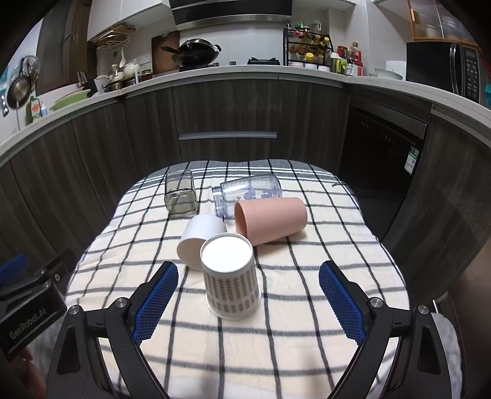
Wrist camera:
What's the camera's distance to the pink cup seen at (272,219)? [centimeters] About 26.9 cm
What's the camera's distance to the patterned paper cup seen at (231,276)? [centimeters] About 16.1 cm
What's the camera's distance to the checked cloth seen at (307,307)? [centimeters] About 21.4 cm
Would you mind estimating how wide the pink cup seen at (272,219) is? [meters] About 0.065 m
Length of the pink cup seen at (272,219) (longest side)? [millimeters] About 119 mm
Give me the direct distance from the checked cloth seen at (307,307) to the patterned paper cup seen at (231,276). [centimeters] About 12.4 cm
